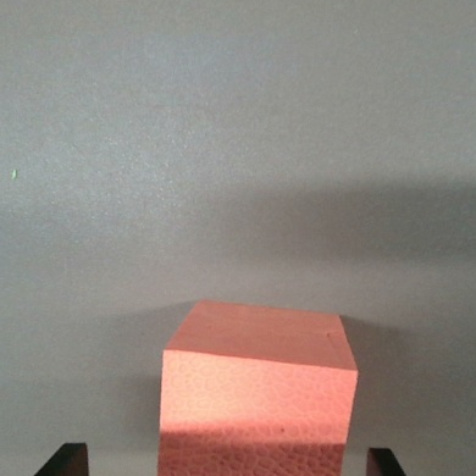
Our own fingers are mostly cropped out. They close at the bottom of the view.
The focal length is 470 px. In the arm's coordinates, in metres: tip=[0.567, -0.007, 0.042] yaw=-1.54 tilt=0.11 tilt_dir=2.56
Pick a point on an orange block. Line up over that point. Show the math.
Orange block: at (258, 418)
Where the gripper would land: (228, 472)
Offset right in the image ≈ 0.012 m
Offset up in the image ≈ 0.026 m
Image right, in the arm's axes = (cos(yaw), sin(yaw)) = (cos(-1.54), sin(-1.54)) = (0.031, -1.000)
Image up, in the arm's axes = (-sin(yaw), cos(yaw)) = (1.000, 0.031)
Move = offset right × image right + offset up × image up = 0.012 × (0.031, -1.000) + 0.026 × (1.000, 0.031) = (0.026, -0.011) m
Goal = tip + move = (0.567, -0.007) + (0.026, -0.011) = (0.593, -0.018) m
Length of the move = √(0.026² + (-0.011)²) = 0.028 m
Lined up to begin with (within 0.02 m)? 0.028 ≥ 0.02, so no
